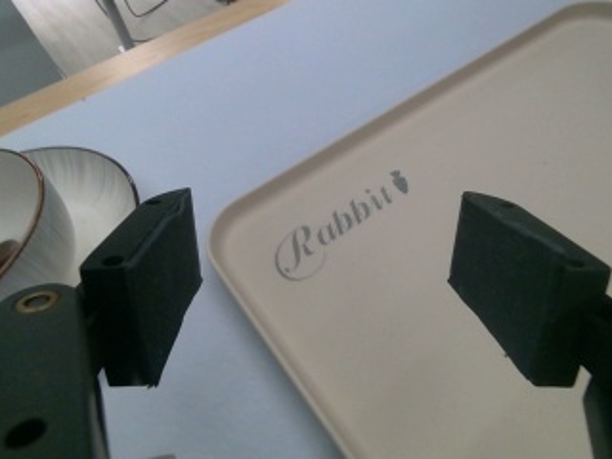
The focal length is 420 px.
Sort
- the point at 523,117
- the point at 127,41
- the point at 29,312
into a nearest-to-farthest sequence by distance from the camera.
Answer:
1. the point at 29,312
2. the point at 523,117
3. the point at 127,41

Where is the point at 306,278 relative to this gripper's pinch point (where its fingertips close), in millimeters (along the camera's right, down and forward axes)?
(-2, 31, 121)

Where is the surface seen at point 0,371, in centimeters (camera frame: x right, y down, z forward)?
(-4.2, 2.0, 5.6)

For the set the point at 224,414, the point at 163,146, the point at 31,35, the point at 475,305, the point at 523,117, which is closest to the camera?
the point at 475,305

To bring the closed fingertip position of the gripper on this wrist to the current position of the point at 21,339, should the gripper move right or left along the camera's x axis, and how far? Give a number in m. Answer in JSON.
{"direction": "left", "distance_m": 0.046}

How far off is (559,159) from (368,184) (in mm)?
119

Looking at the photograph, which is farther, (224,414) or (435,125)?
(435,125)

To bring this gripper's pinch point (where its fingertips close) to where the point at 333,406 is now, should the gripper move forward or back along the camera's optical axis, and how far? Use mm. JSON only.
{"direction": "forward", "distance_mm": 78}

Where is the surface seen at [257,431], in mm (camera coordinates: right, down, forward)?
(-22, 90, 184)

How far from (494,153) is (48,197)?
25.6cm

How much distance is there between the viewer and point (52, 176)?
285mm

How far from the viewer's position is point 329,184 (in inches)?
10.60

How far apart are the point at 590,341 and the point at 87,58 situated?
89.32 inches

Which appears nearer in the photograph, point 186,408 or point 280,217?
point 186,408

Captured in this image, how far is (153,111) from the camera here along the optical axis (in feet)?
1.15

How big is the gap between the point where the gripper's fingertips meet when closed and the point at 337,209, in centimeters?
15.0

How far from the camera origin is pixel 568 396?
0.18 meters

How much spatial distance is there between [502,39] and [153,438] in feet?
1.26

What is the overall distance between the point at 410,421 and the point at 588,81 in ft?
0.90

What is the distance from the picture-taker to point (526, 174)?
0.834 ft

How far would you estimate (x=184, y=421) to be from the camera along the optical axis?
0.19 meters

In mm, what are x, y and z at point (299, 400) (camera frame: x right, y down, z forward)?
(-3, 79, 191)

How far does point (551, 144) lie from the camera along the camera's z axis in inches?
10.53

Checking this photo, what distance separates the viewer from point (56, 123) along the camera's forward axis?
357 mm

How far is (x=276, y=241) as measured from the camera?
0.25 m

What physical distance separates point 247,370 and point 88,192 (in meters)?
0.17
